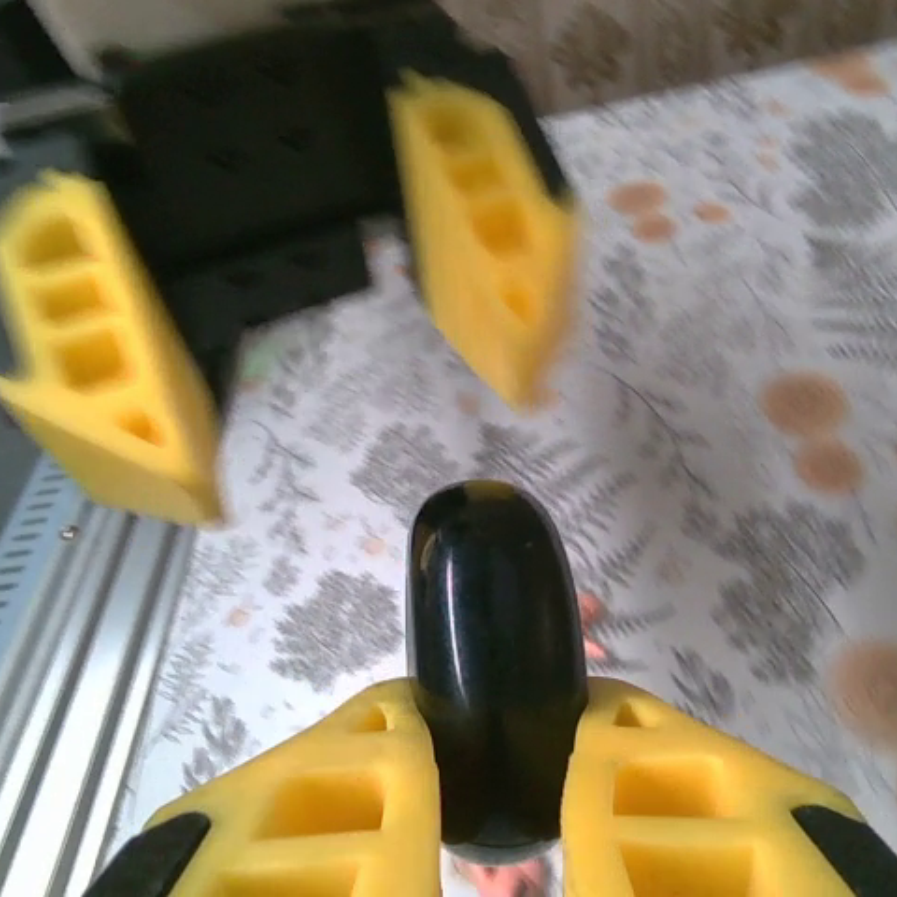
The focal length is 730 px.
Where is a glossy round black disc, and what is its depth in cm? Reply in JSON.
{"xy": [486, 619], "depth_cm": 8.2}
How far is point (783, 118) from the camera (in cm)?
53.3
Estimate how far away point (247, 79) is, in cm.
15.0
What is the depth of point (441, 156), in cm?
14.0
